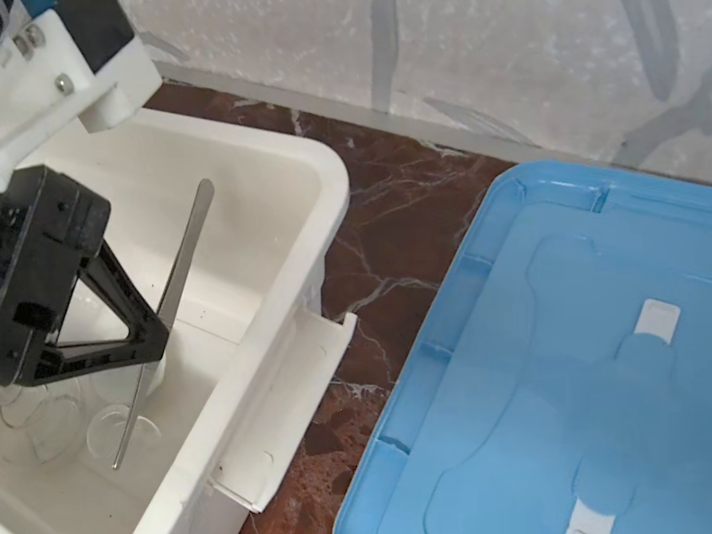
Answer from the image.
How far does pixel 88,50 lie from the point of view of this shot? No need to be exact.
The depth is 19 cm.
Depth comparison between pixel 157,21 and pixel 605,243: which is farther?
My answer is pixel 157,21.
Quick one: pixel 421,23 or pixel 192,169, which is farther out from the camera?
It's pixel 421,23.
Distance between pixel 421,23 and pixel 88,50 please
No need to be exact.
They're about 36 cm apart.
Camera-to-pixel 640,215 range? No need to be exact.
It's about 46 cm away.
